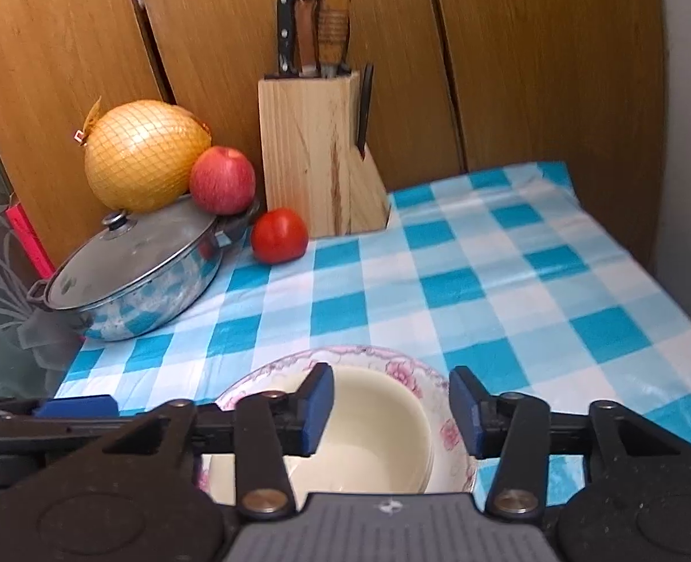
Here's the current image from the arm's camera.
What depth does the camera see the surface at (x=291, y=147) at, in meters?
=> 0.494 m
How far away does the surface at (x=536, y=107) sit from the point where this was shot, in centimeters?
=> 53.6 cm
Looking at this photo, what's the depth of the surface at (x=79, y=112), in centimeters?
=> 53.5 cm
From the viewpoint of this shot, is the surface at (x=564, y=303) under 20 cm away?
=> no
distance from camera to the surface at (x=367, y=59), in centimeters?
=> 51.0 cm
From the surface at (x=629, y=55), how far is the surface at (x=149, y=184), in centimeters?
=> 69.7 cm
